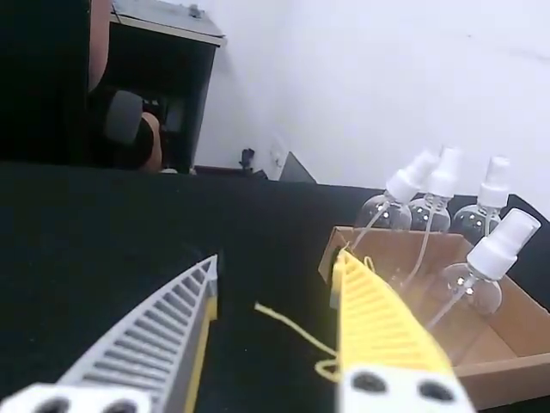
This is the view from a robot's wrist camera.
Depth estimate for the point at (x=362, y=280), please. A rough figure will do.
around 0.12 m
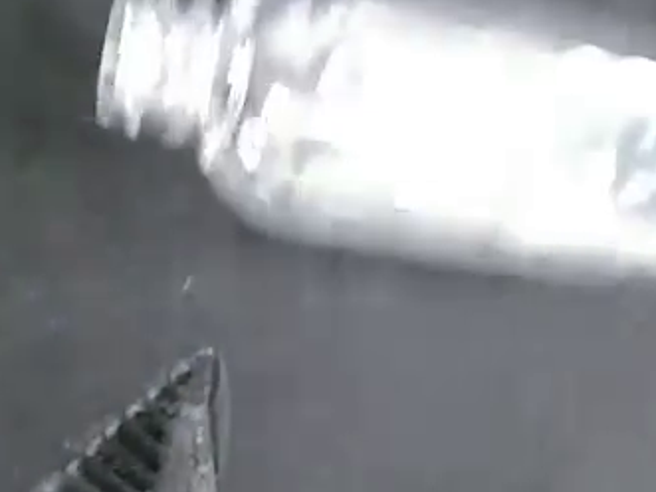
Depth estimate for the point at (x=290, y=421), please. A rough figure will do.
around 0.18 m
